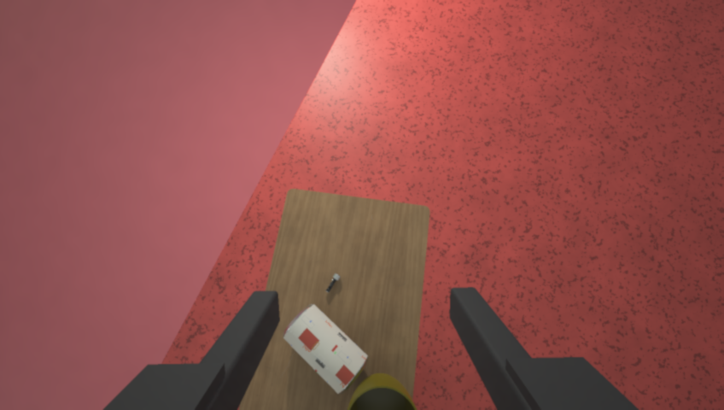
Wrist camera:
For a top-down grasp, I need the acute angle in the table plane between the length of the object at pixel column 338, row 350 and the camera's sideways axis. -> About 41°.
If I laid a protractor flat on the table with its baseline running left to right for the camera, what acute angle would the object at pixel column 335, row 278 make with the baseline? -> About 57°.
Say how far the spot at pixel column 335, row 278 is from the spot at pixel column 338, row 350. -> About 4.6 inches.
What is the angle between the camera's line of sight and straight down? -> About 16°.
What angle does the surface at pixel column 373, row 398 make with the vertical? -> About 90°.
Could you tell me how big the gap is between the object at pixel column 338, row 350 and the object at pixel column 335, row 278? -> About 1.2 inches.
